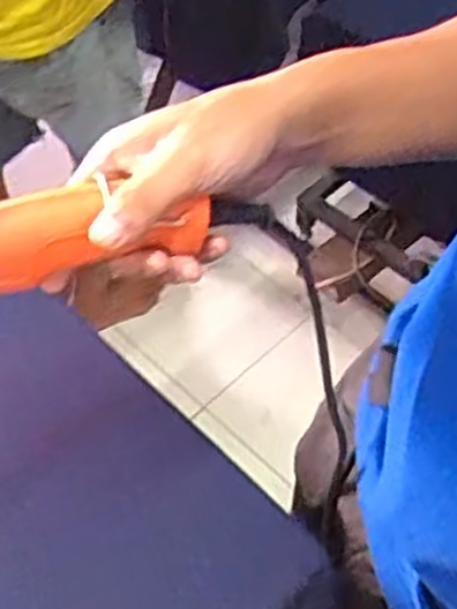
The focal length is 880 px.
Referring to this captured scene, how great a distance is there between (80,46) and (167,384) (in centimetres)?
79.4

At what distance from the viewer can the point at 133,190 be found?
407mm

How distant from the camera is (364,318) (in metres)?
1.784

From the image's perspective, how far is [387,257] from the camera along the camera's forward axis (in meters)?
1.738

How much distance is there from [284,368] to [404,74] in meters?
1.354

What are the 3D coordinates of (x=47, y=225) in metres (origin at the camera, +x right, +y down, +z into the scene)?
(-0.086, -0.038, 0.415)

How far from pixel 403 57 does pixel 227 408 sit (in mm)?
1334

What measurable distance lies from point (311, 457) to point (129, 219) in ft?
1.509

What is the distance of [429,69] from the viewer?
0.474 metres

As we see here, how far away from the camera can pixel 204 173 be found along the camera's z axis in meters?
0.415

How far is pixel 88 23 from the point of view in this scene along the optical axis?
114.6 centimetres

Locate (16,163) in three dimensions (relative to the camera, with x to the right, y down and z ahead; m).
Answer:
(-0.361, -0.241, 1.483)

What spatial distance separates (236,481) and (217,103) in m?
0.373

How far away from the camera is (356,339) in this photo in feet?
5.846

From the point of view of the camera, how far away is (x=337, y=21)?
1179mm

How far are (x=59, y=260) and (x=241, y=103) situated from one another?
11.9 cm

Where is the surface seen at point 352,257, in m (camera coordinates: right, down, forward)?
(0.239, -0.091, 1.712)

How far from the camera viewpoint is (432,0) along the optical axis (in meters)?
1.215
